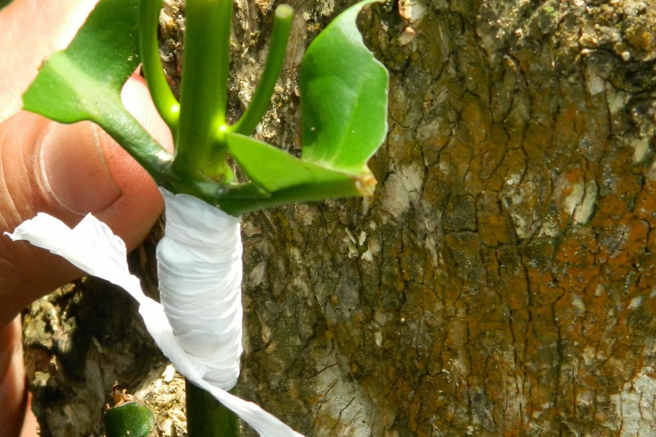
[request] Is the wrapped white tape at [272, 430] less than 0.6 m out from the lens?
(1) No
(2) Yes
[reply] 2
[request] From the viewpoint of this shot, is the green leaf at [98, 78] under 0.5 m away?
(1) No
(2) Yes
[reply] 2
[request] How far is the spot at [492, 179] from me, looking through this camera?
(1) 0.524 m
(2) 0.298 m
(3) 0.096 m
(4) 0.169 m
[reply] 2
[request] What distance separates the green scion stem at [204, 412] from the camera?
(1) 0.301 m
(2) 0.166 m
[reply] 1
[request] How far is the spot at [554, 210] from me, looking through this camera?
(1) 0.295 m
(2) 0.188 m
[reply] 1
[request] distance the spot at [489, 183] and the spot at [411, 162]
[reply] 0.016 m
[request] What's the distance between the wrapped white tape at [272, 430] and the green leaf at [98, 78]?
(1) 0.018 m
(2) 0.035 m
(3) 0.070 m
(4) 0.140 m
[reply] 3
